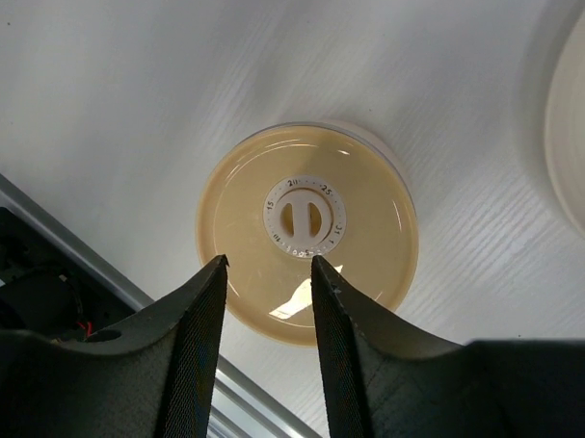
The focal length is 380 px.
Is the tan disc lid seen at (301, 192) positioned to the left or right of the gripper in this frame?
Right
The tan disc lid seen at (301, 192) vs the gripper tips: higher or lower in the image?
Higher
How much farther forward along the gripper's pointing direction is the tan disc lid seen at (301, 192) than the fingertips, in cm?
Approximately 4.6cm
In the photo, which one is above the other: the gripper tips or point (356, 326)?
The gripper tips
